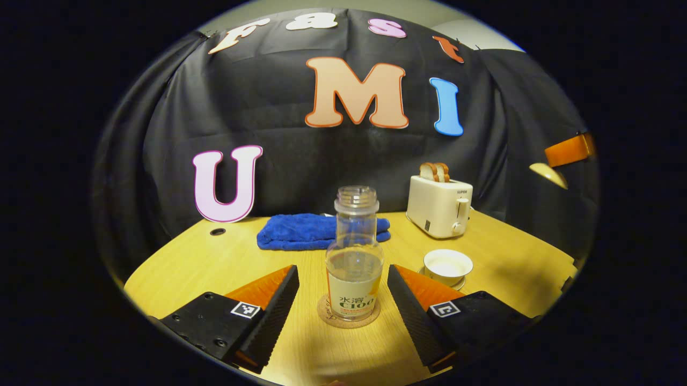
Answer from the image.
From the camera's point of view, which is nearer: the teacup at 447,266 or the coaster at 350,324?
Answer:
the coaster
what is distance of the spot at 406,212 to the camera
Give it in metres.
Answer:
0.633 m
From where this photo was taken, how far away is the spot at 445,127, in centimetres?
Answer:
52.6 cm
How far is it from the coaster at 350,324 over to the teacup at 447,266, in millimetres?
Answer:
185 mm
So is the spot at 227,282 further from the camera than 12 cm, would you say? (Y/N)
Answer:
Y
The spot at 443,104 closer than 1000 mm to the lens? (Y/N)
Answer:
Y
